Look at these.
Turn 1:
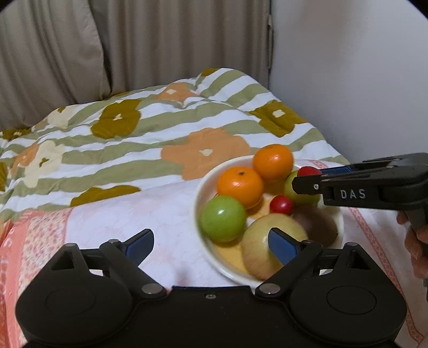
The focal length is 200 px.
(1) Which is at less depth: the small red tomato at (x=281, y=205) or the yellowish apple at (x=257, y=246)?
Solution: The yellowish apple
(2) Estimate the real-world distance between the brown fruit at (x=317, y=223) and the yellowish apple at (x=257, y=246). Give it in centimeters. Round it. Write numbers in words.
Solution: Nine centimetres
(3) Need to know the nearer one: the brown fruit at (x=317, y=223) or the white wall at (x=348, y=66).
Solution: The brown fruit
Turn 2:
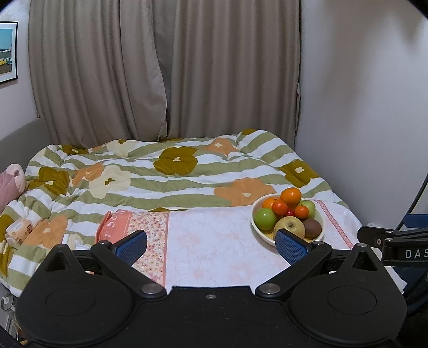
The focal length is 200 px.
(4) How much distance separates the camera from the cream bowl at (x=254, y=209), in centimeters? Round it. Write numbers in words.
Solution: Fifty centimetres
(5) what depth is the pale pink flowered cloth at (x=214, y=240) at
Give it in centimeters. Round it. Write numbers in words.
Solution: Forty-six centimetres
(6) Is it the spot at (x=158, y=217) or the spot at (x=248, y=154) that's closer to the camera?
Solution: The spot at (x=158, y=217)
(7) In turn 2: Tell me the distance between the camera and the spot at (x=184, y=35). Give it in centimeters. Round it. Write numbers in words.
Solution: One hundred eight centimetres
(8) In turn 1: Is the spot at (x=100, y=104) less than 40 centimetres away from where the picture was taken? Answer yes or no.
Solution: No
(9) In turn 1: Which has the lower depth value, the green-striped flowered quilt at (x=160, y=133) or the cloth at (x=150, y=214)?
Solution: The cloth
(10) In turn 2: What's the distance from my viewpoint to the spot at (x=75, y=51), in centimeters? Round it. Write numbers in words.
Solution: Ninety-eight centimetres
